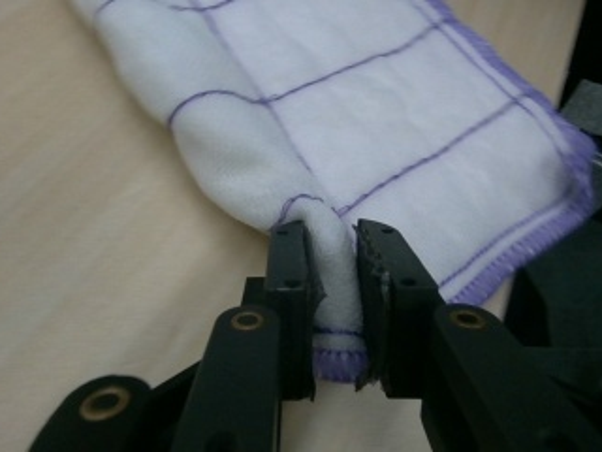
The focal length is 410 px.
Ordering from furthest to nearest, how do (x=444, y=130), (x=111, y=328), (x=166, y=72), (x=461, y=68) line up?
(x=461, y=68), (x=444, y=130), (x=166, y=72), (x=111, y=328)

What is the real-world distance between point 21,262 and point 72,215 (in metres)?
0.02

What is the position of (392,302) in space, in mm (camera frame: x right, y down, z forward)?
(16, 14, 73)

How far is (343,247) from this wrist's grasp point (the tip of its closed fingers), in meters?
0.02

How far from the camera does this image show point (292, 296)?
7.1cm

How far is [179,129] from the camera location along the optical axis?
0.375 feet

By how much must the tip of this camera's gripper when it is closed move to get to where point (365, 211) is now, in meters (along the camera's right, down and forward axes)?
(0.009, -0.012, 0.001)

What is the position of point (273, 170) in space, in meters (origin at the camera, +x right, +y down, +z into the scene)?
(-0.007, -0.014, 0.105)

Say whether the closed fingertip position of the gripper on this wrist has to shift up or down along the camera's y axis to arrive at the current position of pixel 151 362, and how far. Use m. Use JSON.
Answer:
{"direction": "down", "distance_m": 0.026}

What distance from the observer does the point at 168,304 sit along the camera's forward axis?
0.11m

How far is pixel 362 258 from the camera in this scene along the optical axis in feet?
0.30

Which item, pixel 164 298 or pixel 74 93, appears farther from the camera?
pixel 74 93

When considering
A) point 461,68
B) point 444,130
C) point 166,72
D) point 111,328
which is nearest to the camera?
point 111,328

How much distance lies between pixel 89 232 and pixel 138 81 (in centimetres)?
5.0

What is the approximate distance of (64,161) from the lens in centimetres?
11.8

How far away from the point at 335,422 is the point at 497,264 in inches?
2.47

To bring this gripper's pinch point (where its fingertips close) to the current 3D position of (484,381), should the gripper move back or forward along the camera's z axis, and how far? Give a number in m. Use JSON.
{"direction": "back", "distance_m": 0.060}

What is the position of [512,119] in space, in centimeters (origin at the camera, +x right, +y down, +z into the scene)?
(8.0, -4.0, 15.3)

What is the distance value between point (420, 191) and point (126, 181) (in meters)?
0.09

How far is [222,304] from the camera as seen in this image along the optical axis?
110 millimetres

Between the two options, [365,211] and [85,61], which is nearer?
[365,211]

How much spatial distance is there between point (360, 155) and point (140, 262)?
0.07 m

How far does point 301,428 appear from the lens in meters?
0.10

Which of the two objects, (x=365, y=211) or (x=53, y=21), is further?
(x=53, y=21)

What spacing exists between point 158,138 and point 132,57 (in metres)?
0.03

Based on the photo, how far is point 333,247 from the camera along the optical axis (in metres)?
0.10

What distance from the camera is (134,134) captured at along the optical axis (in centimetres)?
12.8
